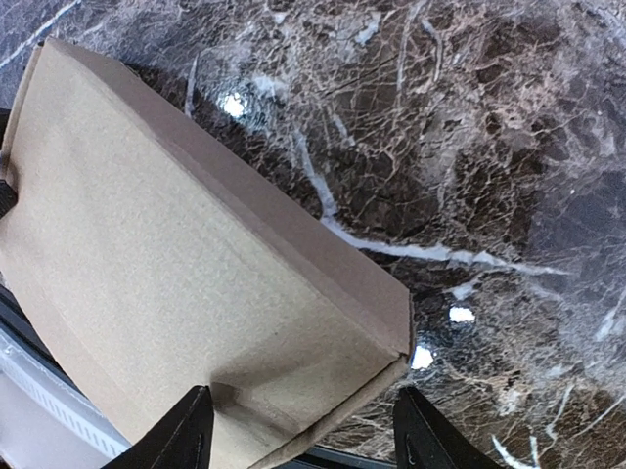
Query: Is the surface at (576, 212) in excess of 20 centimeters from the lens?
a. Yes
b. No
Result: b
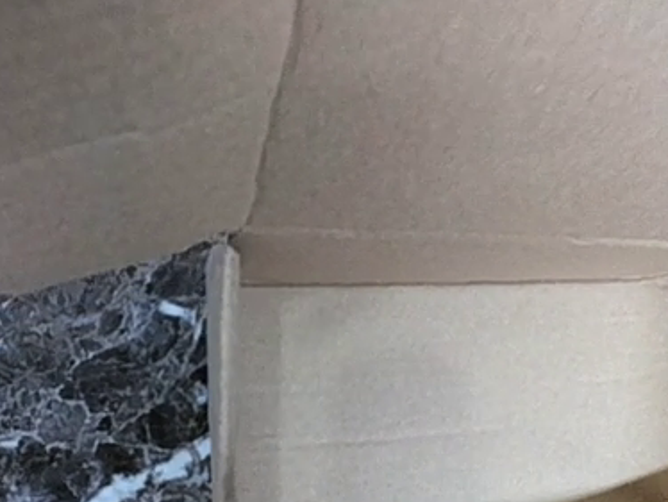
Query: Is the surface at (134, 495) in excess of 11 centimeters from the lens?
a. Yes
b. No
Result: a
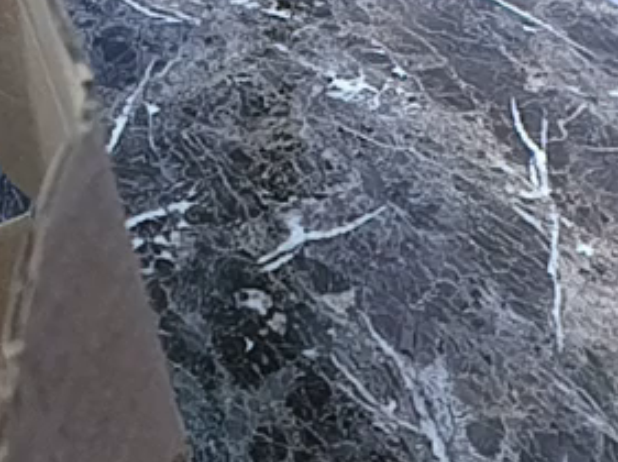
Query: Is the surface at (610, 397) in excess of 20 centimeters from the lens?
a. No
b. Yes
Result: b
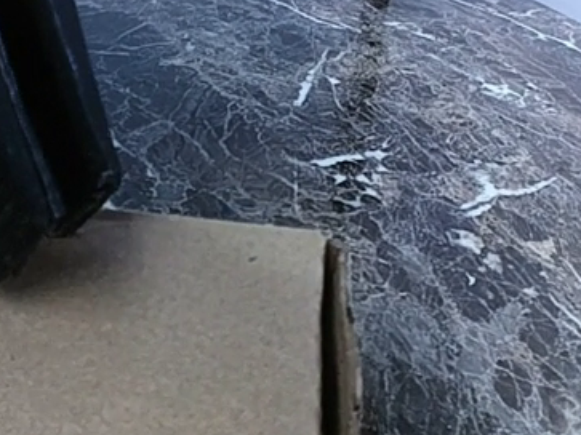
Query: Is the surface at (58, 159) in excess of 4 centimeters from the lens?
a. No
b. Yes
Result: b
